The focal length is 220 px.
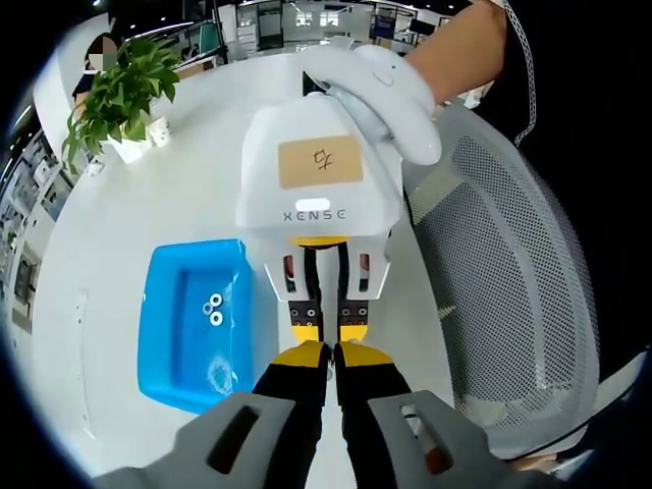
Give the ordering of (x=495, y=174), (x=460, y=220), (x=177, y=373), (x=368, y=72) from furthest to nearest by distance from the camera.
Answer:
(x=460, y=220), (x=495, y=174), (x=177, y=373), (x=368, y=72)

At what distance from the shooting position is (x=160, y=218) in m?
0.273

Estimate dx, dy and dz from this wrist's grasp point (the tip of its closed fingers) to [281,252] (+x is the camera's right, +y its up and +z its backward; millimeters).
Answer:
(-36, 54, -27)

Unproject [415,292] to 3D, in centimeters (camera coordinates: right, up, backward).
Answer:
(9.7, -5.4, -22.9)

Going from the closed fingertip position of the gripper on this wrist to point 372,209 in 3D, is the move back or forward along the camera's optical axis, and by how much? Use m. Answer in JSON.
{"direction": "back", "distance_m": 0.048}

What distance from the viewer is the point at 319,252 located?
9.93 inches

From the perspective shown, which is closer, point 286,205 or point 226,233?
point 286,205

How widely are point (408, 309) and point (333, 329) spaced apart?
0.084 m

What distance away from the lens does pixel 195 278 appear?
0.224m

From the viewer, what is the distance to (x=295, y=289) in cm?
14.8

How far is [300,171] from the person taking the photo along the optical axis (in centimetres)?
6.4

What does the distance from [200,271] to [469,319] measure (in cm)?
32.9

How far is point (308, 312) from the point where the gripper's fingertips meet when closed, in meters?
0.042

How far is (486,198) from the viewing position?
0.214 m

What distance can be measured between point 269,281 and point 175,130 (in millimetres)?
561

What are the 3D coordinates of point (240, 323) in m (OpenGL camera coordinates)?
(-0.082, -0.072, -0.177)

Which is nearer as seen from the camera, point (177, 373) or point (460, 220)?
point (177, 373)

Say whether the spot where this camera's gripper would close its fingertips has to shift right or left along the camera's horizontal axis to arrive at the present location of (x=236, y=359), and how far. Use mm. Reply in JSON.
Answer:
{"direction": "left", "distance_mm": 81}

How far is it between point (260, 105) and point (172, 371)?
0.604 m

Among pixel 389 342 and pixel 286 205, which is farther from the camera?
pixel 389 342

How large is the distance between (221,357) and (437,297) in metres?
0.270

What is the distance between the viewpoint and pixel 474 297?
209mm

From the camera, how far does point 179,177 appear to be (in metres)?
0.322

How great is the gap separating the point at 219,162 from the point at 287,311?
30.1 cm

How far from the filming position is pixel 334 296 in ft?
0.740

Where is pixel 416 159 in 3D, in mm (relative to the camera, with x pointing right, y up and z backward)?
(31, 31, -69)

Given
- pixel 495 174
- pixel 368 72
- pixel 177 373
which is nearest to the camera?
pixel 368 72
